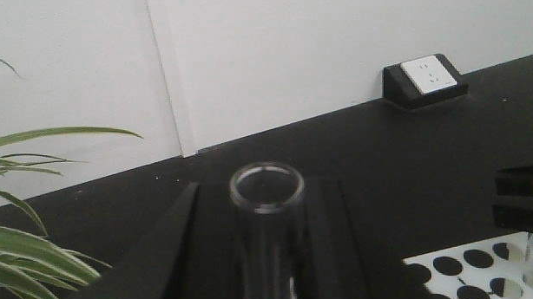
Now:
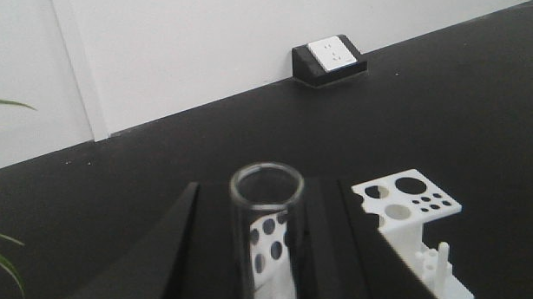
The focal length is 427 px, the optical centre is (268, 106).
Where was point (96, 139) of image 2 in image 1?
[185, 155]
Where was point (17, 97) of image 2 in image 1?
[116, 112]
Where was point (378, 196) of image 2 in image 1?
[500, 253]
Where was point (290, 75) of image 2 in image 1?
[380, 96]
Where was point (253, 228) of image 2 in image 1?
moved
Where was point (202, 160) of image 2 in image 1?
hidden
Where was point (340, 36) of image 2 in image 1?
[438, 56]
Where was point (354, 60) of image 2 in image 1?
[454, 82]
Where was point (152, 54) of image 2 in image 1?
[241, 72]
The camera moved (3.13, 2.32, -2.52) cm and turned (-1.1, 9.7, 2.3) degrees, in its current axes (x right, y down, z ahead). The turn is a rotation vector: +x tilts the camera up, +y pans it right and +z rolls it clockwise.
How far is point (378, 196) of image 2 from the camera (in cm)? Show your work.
In image 1: (500, 253)
Lens distortion: small
With the camera's turn undone = (500, 253) rotated by (1.1, -9.7, -2.3) degrees = (417, 226)
Disparity in x = 417 - 378 = 39 px
Pixels from centre = 417 - 268 = 149 px
Depth = (focal length * move right - pixels from centre * move ahead) / disparity = (427 * 3.13 - 149 * (-2.52)) / 39 = (1336.51 - (-375.48)) / 39 = 1711.99 / 39 = 43.9 cm
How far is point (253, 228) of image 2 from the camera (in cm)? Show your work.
In image 1: it moved, so can't triangulate
Depth ~ 9.7 cm
